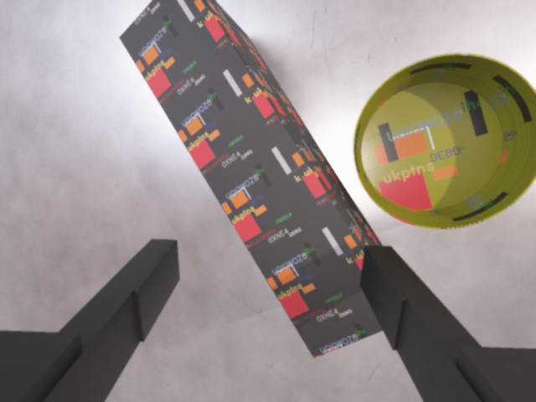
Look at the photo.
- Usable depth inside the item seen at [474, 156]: 4.1 cm
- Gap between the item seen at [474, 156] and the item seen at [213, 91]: 1.3 cm
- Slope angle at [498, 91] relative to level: 83°
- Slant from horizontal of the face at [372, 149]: 0°
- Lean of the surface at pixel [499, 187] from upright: 7°
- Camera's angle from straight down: 20°
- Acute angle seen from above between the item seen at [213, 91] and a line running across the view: 56°
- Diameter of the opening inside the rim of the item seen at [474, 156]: 9.9 cm
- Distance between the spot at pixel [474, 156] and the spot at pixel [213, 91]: 17.9 cm
